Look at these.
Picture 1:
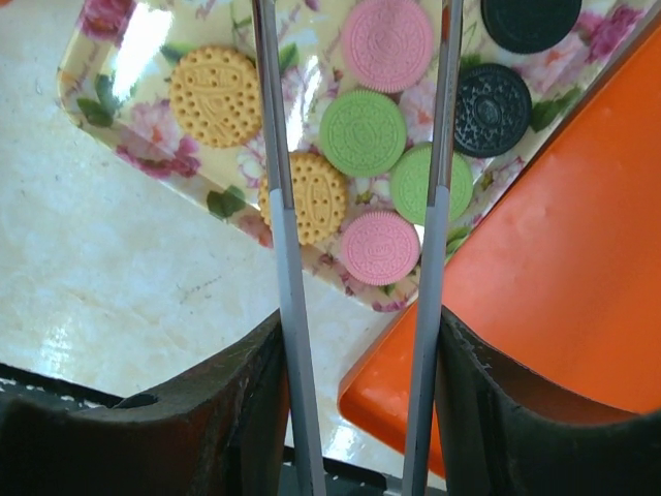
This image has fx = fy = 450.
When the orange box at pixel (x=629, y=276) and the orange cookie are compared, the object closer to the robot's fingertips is the orange cookie.
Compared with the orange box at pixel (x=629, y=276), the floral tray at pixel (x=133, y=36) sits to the left in the photo.
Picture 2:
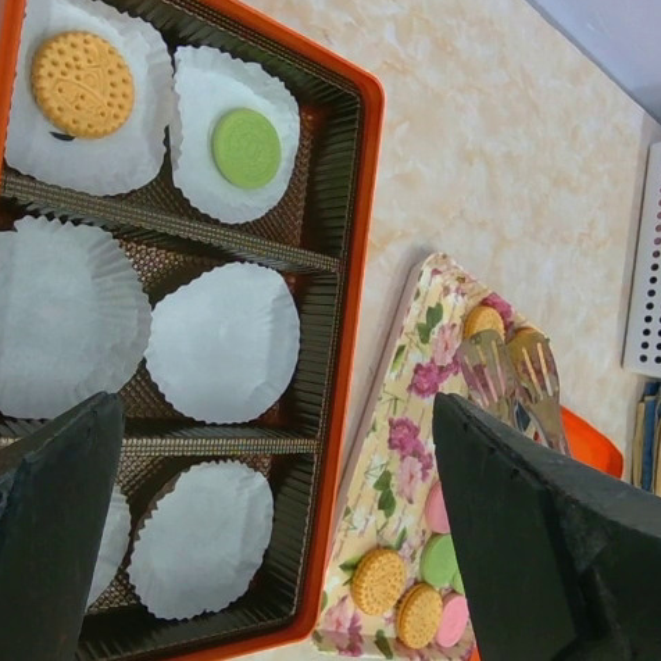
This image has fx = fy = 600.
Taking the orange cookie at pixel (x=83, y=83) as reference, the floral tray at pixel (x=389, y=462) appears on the right side in the photo.
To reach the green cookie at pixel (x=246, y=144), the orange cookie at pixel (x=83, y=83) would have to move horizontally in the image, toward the right.
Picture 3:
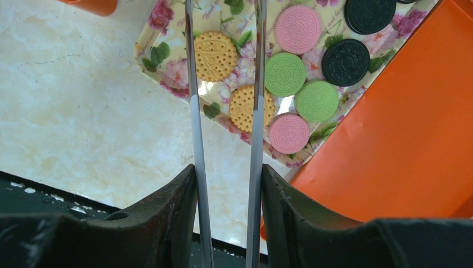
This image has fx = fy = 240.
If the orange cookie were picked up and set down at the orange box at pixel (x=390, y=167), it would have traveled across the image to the right.
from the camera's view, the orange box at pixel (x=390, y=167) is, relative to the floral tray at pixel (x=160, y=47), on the right.
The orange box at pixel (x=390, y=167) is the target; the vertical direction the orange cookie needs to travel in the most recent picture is down.
